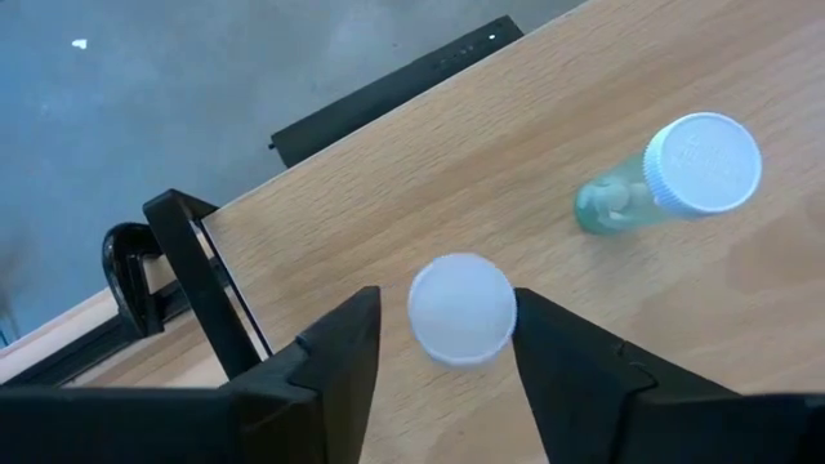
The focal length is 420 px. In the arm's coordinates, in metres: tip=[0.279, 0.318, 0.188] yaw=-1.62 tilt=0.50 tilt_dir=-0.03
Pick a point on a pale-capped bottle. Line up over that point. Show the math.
Pale-capped bottle: at (462, 308)
Going straight down, the gripper lands at: (453, 308)
Error right in the picture ≈ 0.002 m
Error up in the picture ≈ 0.000 m
Picture right, in the arm's axes = (cos(yaw), sin(yaw)) = (cos(-1.62), sin(-1.62)) = (-0.049, -0.999)
Picture up, in the arm's axes = (-sin(yaw), cos(yaw)) = (0.999, -0.049)
Move = error right × picture right + error up × picture up = 0.002 × (-0.049, -0.999) + 0.000 × (0.999, -0.049) = (0.000, -0.002) m
New position = tip + move = (0.279, 0.318) + (0.000, -0.002) = (0.279, 0.316) m
Distance to move = √(0.000² + (-0.002)²) = 0.002 m
Lined up to begin with (within 0.02 m)? 0.002 < 0.02, so yes
